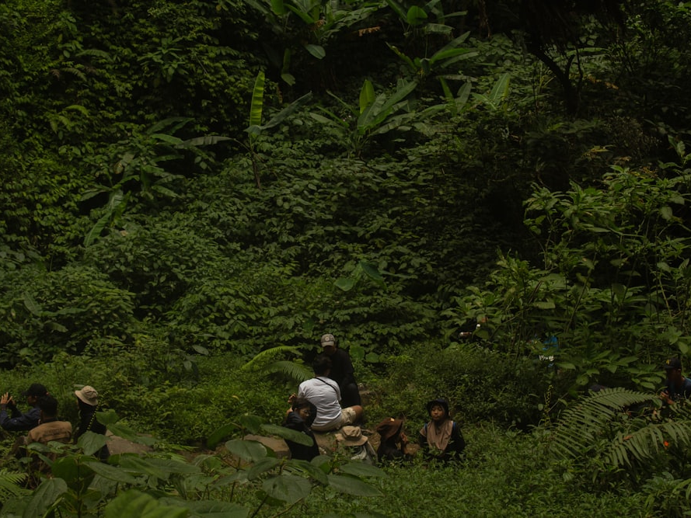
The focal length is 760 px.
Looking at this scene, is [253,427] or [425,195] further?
[425,195]

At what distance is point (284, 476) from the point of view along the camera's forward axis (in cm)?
192

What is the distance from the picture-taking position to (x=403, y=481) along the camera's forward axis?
18.5 ft

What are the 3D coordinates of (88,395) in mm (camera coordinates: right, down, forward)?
(-2069, 1100, 6171)

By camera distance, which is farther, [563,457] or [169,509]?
[563,457]

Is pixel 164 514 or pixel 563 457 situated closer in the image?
pixel 164 514

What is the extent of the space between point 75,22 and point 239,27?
117 inches

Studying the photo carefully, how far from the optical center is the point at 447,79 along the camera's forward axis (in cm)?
1478

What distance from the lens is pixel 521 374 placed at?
7903mm

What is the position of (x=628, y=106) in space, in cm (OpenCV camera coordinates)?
(412, -223, 1101)

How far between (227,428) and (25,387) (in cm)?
637

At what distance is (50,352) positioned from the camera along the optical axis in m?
9.02

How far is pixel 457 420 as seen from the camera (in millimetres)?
7690

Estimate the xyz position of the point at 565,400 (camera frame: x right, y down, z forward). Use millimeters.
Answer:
(2195, 1411, 7559)

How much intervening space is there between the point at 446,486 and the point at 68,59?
1069 centimetres

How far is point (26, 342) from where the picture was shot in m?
9.01

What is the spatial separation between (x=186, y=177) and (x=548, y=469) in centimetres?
944

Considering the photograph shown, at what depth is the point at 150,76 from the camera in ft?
44.3

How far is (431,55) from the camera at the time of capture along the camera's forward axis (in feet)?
50.6

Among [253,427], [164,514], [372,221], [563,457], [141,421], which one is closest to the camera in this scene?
[164,514]

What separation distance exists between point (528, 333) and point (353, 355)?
212cm

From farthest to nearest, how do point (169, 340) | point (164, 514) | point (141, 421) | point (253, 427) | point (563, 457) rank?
1. point (169, 340)
2. point (141, 421)
3. point (563, 457)
4. point (253, 427)
5. point (164, 514)

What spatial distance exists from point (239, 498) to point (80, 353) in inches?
201
